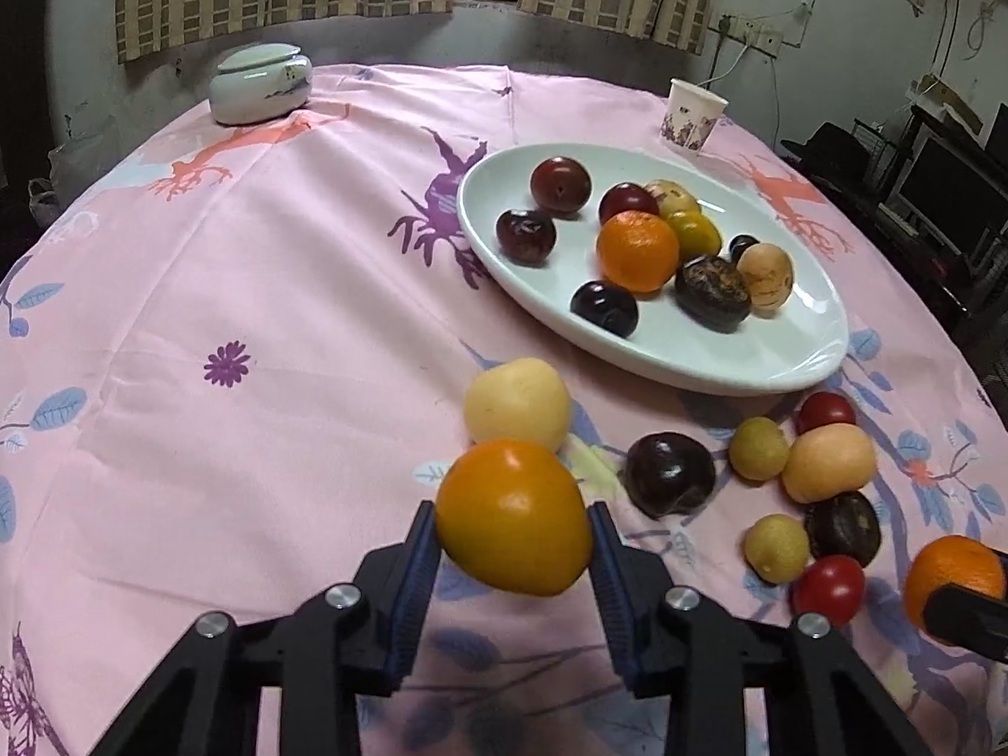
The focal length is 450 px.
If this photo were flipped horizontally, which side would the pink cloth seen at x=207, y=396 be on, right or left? Right
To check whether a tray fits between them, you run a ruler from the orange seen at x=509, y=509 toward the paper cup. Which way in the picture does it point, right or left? Right
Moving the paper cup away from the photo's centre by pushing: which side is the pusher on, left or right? Left
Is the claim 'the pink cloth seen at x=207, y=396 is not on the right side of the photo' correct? Yes
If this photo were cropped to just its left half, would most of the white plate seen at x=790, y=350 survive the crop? No
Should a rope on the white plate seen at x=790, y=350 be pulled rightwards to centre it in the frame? No
